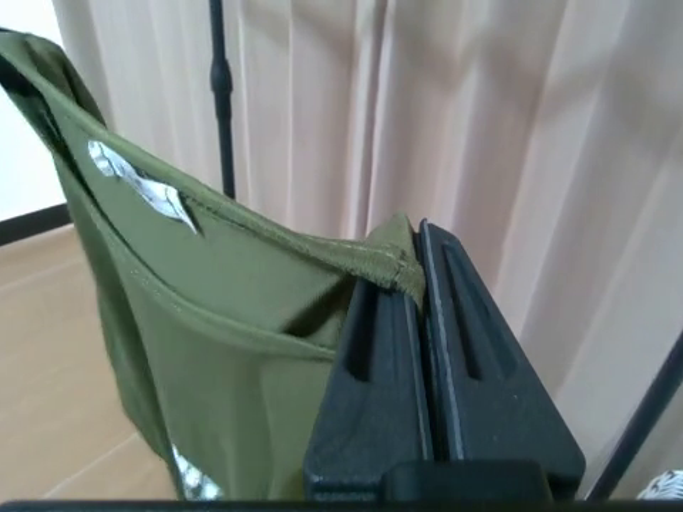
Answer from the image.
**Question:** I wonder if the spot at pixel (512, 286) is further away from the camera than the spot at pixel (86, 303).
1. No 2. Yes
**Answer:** 1.

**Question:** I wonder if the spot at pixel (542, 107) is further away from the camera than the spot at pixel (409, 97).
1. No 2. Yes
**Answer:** 1.

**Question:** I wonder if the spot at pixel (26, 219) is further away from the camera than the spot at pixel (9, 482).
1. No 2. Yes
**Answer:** 2.

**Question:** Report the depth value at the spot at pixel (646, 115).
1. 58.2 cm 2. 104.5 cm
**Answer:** 1.

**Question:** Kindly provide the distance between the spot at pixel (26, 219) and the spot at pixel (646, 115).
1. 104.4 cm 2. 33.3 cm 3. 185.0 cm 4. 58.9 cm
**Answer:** 3.

